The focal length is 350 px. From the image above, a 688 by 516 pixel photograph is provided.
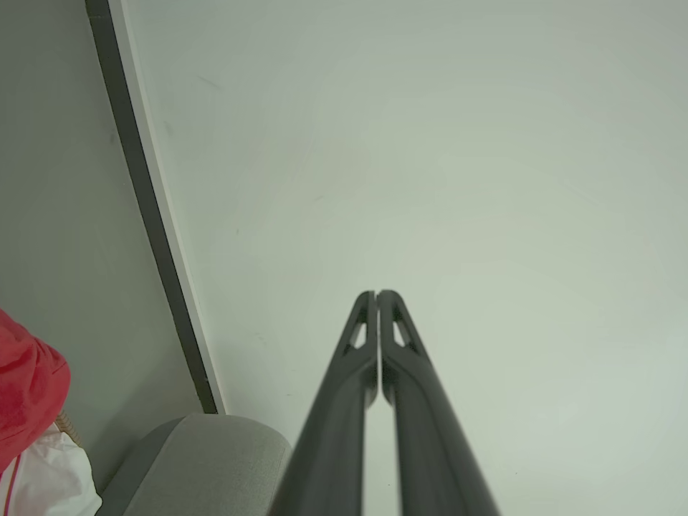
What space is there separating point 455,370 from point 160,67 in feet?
2.966

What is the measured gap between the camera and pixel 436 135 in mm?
639

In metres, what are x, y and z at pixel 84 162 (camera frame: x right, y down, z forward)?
(-0.438, -0.162, 0.616)

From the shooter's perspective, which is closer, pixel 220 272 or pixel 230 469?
pixel 230 469

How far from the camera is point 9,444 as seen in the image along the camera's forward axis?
32.0 centimetres

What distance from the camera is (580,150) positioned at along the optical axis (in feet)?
2.036

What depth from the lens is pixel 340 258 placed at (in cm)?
76.5

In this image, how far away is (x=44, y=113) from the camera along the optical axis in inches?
21.17

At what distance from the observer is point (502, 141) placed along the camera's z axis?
2.071ft

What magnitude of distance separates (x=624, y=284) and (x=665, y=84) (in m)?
0.403

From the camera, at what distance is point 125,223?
28.11 inches

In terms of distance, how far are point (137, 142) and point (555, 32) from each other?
2.516ft

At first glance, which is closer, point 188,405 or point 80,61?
point 80,61

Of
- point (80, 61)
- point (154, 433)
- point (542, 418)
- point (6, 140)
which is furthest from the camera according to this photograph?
point (542, 418)

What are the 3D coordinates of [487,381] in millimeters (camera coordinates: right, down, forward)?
(380, 327, 878)

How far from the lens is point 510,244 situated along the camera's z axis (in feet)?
2.344

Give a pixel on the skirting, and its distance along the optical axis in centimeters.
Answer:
(155,236), 77.7 centimeters

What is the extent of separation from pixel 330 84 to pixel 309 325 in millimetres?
527
